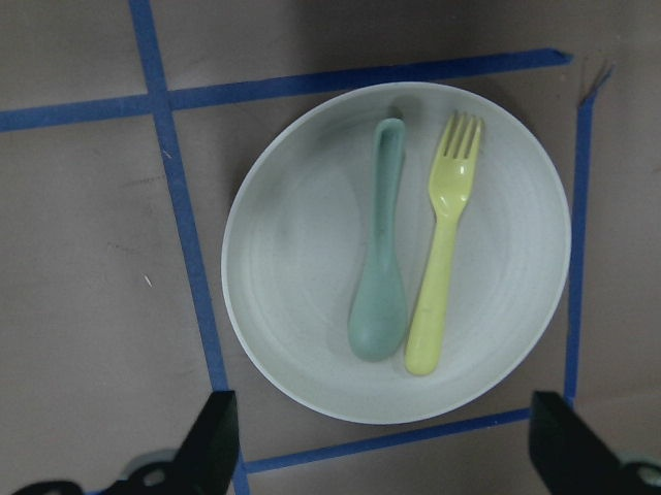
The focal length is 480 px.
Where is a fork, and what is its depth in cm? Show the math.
Pixel: (452, 167)
Endpoints: (414, 373), (463, 114)
Size in the image = √((463 − 414)² + (373 − 114)²) = 264 px
Actual size ≈ 16.0 cm
Distance from the camera = focal length × actual size ÷ size in the image = 480 × 16.0 ÷ 264 = 29.1 cm
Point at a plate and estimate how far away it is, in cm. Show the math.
Pixel: (294, 242)
Endpoints: (222, 253), (569, 253)
Size in the image = 569 − 222 = 347 px
Actual size ≈ 19.8 cm
Distance from the camera = focal length × actual size ÷ size in the image = 480 × 19.8 ÷ 347 = 27.4 cm
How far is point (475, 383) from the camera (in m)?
0.313
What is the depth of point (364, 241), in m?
0.289
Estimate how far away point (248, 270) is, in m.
0.283
